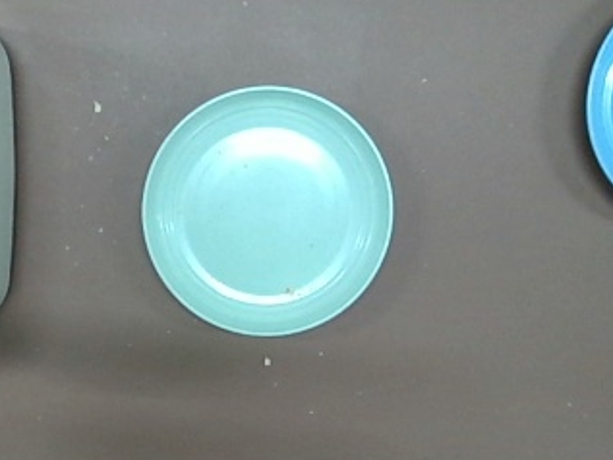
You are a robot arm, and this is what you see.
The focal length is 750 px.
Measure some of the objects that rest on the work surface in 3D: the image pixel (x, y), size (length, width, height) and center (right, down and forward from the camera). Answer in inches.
1. mint green plate: [267, 211]; [7.6, 7.6, 0.7]; [-1.3, -0.5, 24.1] in

